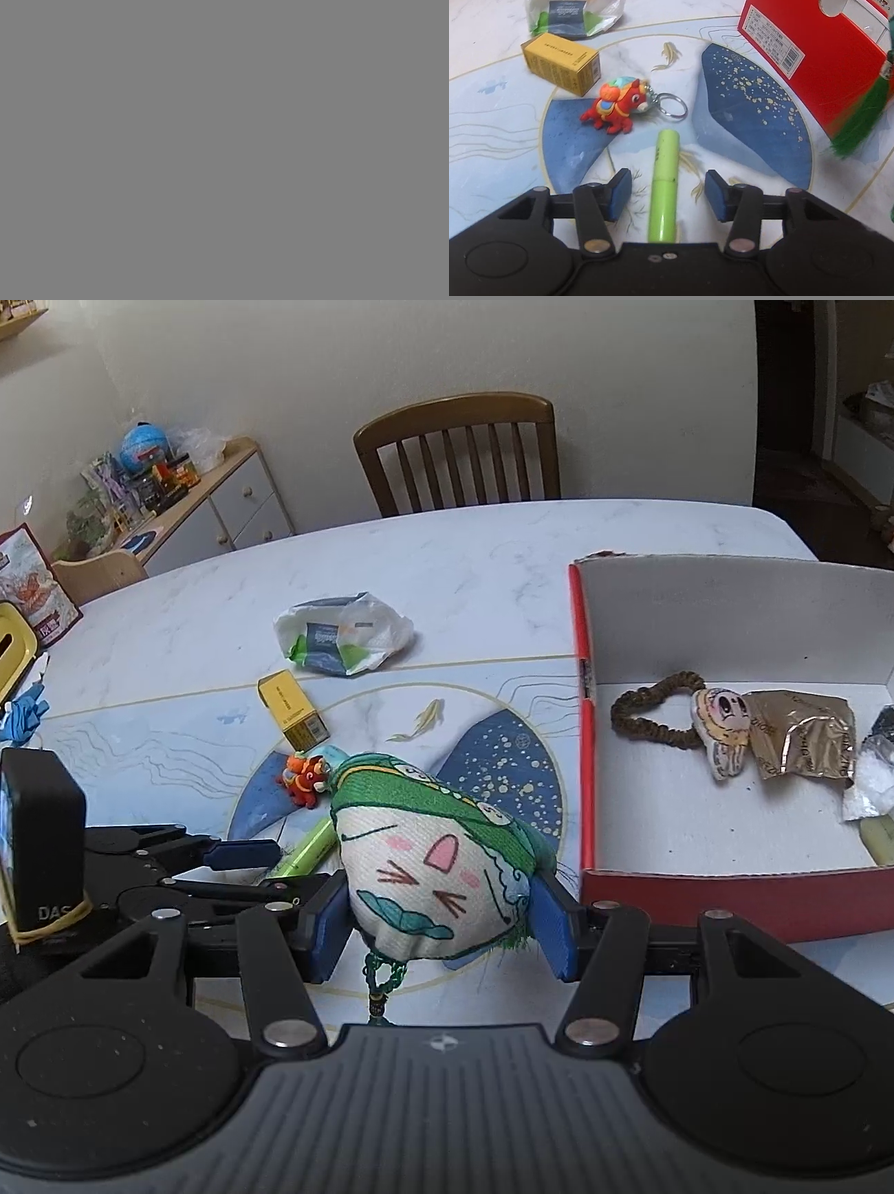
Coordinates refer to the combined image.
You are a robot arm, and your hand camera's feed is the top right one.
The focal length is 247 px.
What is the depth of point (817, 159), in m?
0.203
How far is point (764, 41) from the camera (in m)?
0.274
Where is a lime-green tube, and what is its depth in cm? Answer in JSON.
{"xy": [664, 183], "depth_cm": 15.5}
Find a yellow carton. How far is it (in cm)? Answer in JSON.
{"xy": [562, 62], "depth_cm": 18.6}
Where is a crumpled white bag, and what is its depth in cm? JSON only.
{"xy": [577, 5], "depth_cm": 23.3}
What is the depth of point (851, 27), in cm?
16.4
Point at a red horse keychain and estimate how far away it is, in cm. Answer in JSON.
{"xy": [618, 106], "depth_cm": 17.8}
